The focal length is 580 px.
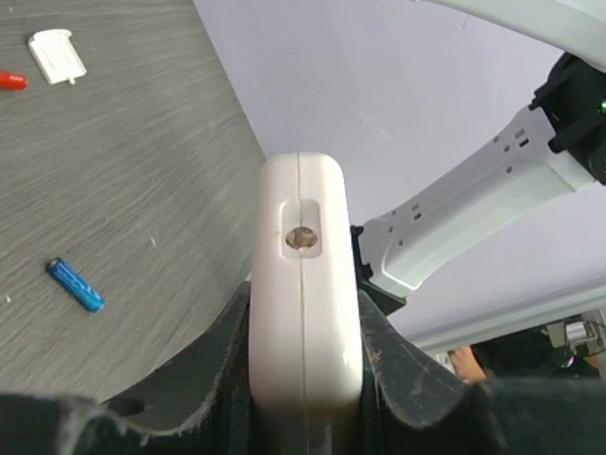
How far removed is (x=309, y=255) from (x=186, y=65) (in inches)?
23.84

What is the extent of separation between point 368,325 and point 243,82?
28.41 inches

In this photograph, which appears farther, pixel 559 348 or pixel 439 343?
pixel 559 348

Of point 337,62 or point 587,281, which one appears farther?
point 587,281

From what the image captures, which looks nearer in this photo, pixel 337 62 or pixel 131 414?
pixel 131 414

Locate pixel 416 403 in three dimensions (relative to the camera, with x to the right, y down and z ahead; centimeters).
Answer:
(1.5, 2.3, 7.5)

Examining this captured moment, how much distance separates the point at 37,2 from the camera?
16.89 inches

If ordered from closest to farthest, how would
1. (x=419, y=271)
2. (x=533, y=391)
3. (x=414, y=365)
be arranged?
(x=533, y=391)
(x=414, y=365)
(x=419, y=271)

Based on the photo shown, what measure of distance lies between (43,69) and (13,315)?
18.5cm

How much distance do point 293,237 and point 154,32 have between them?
1.868ft

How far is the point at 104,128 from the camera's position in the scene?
45.4 centimetres

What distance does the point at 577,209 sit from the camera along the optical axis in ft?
2.610

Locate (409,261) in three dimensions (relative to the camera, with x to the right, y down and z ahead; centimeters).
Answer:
(8.9, 2.8, 48.3)

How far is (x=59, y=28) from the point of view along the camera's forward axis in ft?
1.455

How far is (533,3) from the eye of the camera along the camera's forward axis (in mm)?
316

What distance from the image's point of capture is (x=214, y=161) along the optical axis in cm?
63.3

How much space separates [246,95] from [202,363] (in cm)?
73.9

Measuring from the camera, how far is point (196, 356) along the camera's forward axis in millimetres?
98

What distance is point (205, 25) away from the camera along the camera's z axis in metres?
0.777

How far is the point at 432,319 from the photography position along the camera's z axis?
0.893 metres

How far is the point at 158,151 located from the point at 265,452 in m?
0.467

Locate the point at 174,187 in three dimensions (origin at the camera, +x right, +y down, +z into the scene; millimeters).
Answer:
(-117, -36, 528)

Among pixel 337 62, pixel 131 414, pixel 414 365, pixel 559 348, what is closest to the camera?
pixel 131 414
